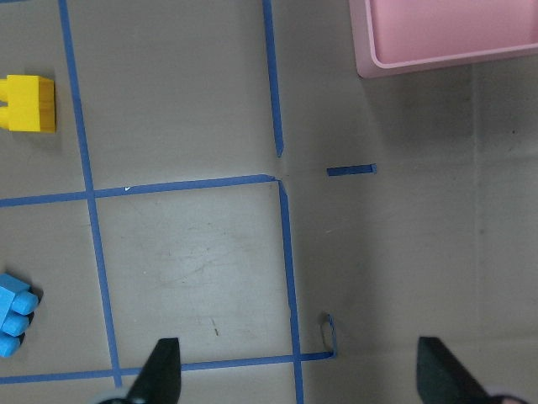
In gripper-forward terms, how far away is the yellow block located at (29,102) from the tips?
Roughly 11.8 in.
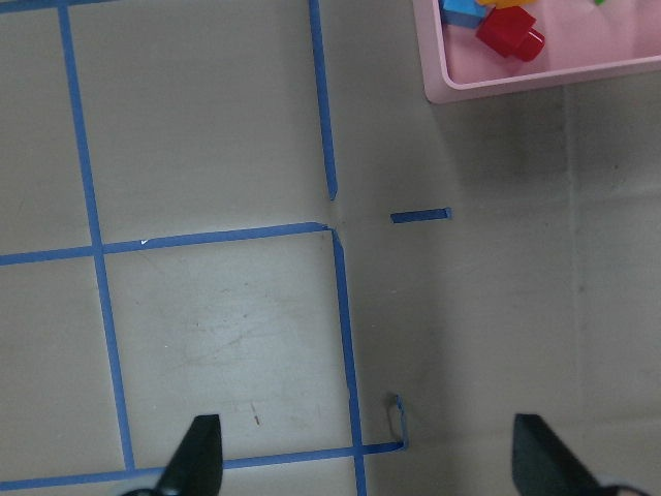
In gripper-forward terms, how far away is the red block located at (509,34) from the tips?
Roughly 12.1 in.
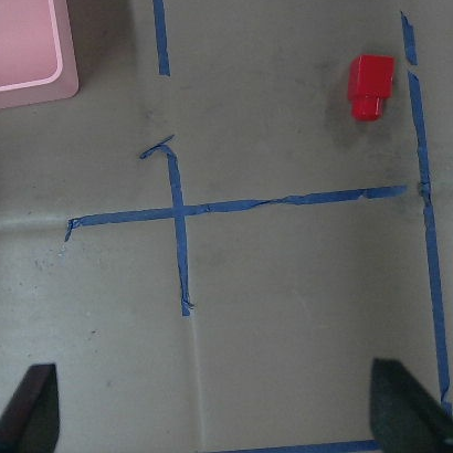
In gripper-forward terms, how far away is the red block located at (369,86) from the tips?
Roughly 12.5 in.
